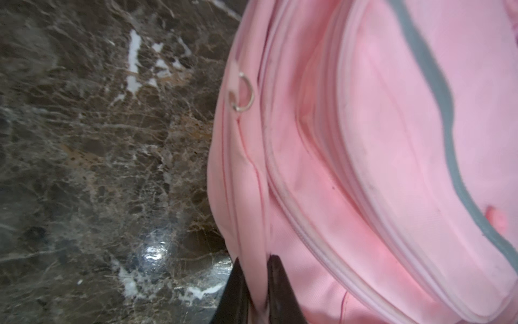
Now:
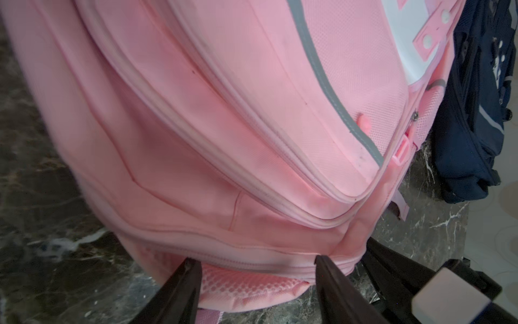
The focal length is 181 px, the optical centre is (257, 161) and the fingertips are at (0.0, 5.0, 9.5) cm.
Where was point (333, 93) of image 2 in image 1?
[465, 192]
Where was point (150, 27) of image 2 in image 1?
[305, 152]
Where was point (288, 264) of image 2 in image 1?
out of view
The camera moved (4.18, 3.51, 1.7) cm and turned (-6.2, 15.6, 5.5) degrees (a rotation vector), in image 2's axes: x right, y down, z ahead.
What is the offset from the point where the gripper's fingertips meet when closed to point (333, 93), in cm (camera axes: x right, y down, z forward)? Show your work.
Match in image 1: (465, 192)
Lens distortion: small, but non-square pixels can throw off triangulation
Estimated depth ≈ 11.2 cm
Right of the camera ≈ 4.7 cm
Down from the camera ≈ -3.9 cm
Offset = (right, down, depth) - fingertips = (4.7, -3.9, 11.2) - (0.0, 5.0, 9.5) = (4.7, -8.9, 1.7) cm
Between the fingers? no
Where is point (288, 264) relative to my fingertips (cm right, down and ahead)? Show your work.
Match in image 1: out of view, so can't triangulate
Estimated depth ≈ 11.3 cm
Right of the camera ≈ 1.9 cm
Down from the camera ≈ 6.0 cm
Offset = (right, down, depth) - fingertips = (1.9, 6.0, 11.3) - (0.0, 5.0, 9.5) = (1.9, 1.0, 1.8) cm
Between the fingers? maybe
